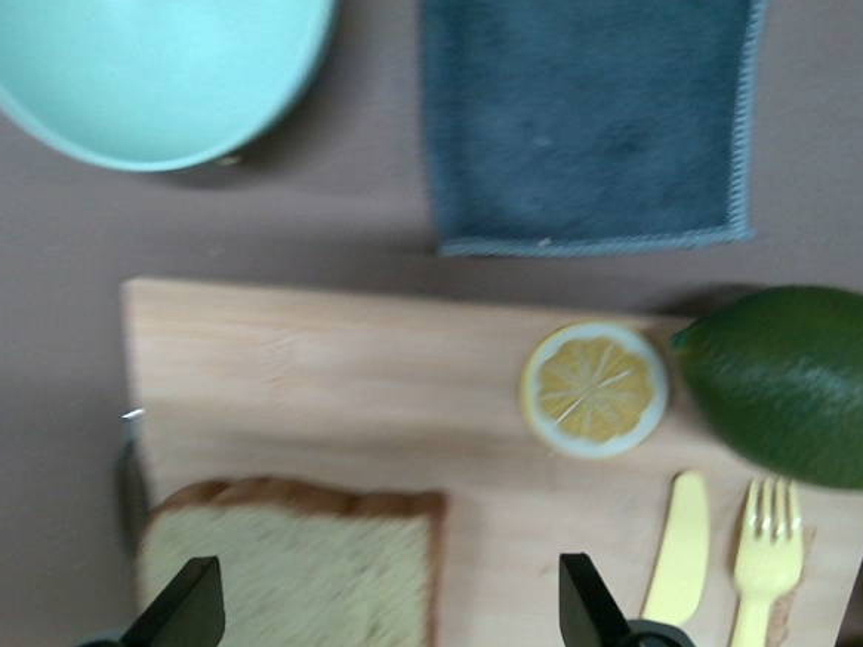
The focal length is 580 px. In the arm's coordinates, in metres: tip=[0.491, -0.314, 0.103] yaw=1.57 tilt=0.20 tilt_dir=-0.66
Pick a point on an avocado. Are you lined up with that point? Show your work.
Avocado: pixel (797, 387)
Spot straight below the gripper: (428, 434)
Offset right in the picture ≈ 0.119 m
Offset up in the picture ≈ 0.044 m
Picture right, in the arm's axes = (cos(yaw), sin(yaw)) = (cos(1.57), sin(1.57)) = (0.001, 1.000)
Picture up, in the arm's axes = (-sin(yaw), cos(yaw)) = (-1.000, 0.001)
Move = offset right × picture right + offset up × picture up = 0.119 × (0.001, 1.000) + 0.044 × (-1.000, 0.001) = (-0.044, 0.119) m
Target = tip + move = (0.491, -0.314) + (-0.044, 0.119) = (0.447, -0.195) m
Length of the move = √((-0.044)² + 0.119²) = 0.127 m
Lined up (within 0.02 m)? 0.127 ≥ 0.02, so no
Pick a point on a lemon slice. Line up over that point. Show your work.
Lemon slice: pixel (594, 391)
Spot straight below the gripper: (428, 434)
Offset right in the picture ≈ 0.069 m
Offset up in the picture ≈ 0.023 m
Picture right, in the arm's axes = (cos(yaw), sin(yaw)) = (cos(1.57), sin(1.57)) = (0.001, 1.000)
Picture up, in the arm's axes = (-sin(yaw), cos(yaw)) = (-1.000, 0.001)
Move = offset right × picture right + offset up × picture up = 0.069 × (0.001, 1.000) + 0.023 × (-1.000, 0.001) = (-0.023, 0.069) m
Target = tip + move = (0.491, -0.314) + (-0.023, 0.069) = (0.468, -0.245) m
Length of the move = √((-0.023)² + 0.069²) = 0.073 m
Lined up before moving (within 0.02 m)? 0.073 ≥ 0.02, so no
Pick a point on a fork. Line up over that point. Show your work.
Fork: pixel (758, 560)
Spot straight below the gripper: (428, 434)
Offset right in the picture ≈ 0.142 m
Offset up in the picture ≈ -0.050 m
Picture right, in the arm's axes = (cos(yaw), sin(yaw)) = (cos(1.57), sin(1.57)) = (0.001, 1.000)
Picture up, in the arm's axes = (-sin(yaw), cos(yaw)) = (-1.000, 0.001)
Move = offset right × picture right + offset up × picture up = 0.142 × (0.001, 1.000) + (-0.050) × (-1.000, 0.001) = (0.050, 0.142) m
Target = tip + move = (0.491, -0.314) + (0.050, 0.142) = (0.541, -0.172) m
Length of the move = √(0.050² + 0.142²) = 0.151 m
Lined up before moving (within 0.02 m)? 0.151 ≥ 0.02, so no
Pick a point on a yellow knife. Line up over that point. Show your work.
Yellow knife: pixel (678, 548)
Spot straight below the gripper: (428, 434)
Offset right in the picture ≈ 0.111 m
Offset up in the picture ≈ -0.050 m
Picture right, in the arm's axes = (cos(yaw), sin(yaw)) = (cos(1.57), sin(1.57)) = (0.001, 1.000)
Picture up, in the arm's axes = (-sin(yaw), cos(yaw)) = (-1.000, 0.001)
Move = offset right × picture right + offset up × picture up = 0.111 × (0.001, 1.000) + (-0.050) × (-1.000, 0.001) = (0.050, 0.111) m
Target = tip + move = (0.491, -0.314) + (0.050, 0.111) = (0.541, -0.203) m
Length of the move = √(0.050² + 0.111²) = 0.122 m
Lined up before moving (within 0.02 m)? 0.122 ≥ 0.02, so no
